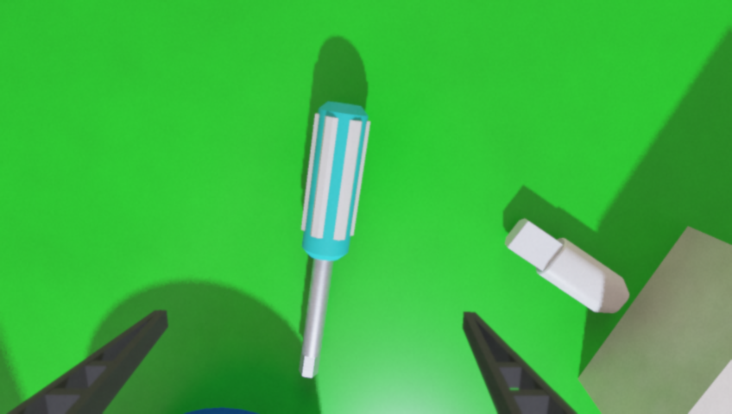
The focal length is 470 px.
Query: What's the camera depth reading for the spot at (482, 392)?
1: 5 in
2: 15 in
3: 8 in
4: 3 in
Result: 3
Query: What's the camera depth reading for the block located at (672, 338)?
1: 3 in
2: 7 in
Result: 2
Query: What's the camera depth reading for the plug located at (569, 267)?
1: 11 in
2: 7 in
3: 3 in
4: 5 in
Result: 2
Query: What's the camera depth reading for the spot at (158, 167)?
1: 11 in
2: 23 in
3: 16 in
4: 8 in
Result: 4
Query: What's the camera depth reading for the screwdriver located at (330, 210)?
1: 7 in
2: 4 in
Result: 1
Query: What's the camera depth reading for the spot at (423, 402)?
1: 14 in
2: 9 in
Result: 2
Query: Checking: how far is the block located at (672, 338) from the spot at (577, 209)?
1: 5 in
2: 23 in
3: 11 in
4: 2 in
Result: 4
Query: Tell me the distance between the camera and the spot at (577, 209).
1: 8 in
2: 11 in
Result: 1
